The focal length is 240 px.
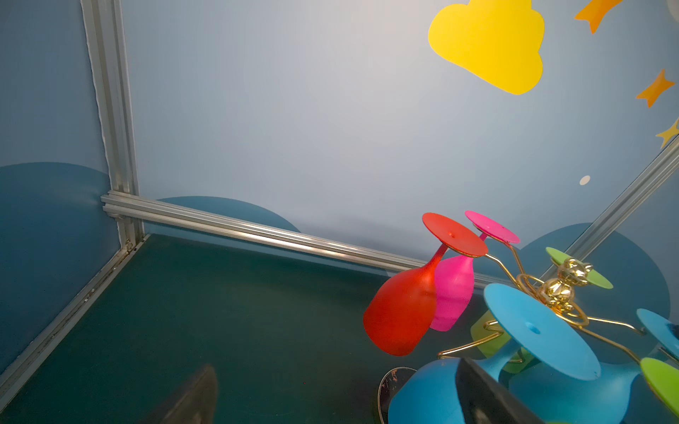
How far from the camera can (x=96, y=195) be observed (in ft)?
1.396

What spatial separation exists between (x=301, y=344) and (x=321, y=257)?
0.234 meters

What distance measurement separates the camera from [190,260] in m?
0.487

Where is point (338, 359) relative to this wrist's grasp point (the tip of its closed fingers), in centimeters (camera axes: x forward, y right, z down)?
(34.1, 0.8, 15.8)

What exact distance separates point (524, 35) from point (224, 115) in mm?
555

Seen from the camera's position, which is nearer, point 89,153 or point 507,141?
point 89,153

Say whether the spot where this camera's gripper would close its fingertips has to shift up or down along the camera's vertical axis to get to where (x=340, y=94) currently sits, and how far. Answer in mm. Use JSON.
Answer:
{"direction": "up", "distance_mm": 296}

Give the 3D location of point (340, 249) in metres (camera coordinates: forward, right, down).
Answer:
(0.583, 0.014, 0.033)

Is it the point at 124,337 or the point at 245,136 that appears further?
the point at 245,136

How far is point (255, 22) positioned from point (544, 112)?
0.585m

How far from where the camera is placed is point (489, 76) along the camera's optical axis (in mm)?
453

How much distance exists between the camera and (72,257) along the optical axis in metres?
0.389

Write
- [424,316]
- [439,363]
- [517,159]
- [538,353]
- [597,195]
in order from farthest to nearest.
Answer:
[597,195]
[517,159]
[424,316]
[439,363]
[538,353]

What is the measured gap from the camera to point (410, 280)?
27.9 centimetres

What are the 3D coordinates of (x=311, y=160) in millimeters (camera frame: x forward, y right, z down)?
(505, -48, -148)

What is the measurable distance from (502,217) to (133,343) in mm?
827

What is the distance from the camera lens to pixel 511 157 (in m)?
0.550

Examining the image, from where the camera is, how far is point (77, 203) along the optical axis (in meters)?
0.392

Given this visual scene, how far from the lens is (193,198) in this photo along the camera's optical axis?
20.46 inches

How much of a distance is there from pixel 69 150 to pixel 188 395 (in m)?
0.491

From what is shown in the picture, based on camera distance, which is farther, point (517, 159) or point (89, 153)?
point (517, 159)

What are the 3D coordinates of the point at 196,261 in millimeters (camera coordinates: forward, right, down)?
(489, -283, 50)

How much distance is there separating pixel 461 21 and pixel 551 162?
385 millimetres

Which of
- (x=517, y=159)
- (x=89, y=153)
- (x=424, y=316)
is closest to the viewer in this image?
(x=424, y=316)

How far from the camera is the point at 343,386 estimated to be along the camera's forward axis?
400mm

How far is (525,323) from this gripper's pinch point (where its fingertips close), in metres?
0.148

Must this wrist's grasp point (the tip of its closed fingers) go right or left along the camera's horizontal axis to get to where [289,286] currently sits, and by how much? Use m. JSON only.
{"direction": "left", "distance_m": 0.097}
